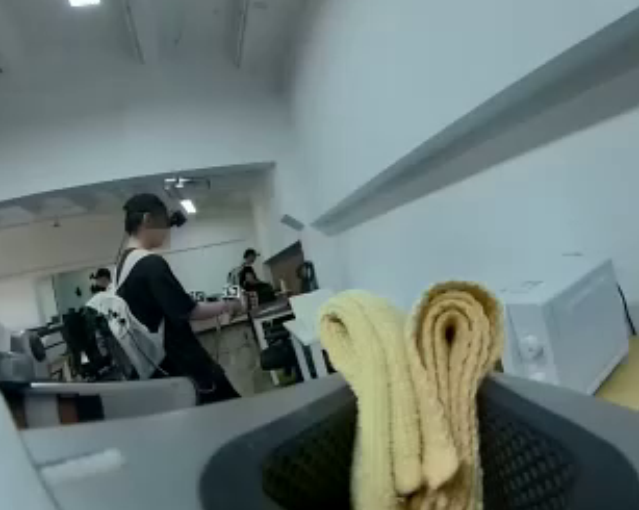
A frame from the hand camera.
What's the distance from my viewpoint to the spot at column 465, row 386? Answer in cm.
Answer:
That's 8.5 cm.
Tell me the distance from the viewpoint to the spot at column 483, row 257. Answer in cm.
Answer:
Roughly 110.6 cm from the viewpoint.
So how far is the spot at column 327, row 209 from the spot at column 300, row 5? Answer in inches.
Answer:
Best guess: 69.1 in.
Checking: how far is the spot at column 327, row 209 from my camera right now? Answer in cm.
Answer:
Its depth is about 233.7 cm.
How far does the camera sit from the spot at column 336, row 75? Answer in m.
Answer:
Maybe 1.748 m.
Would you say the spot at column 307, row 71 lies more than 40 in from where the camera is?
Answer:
Yes
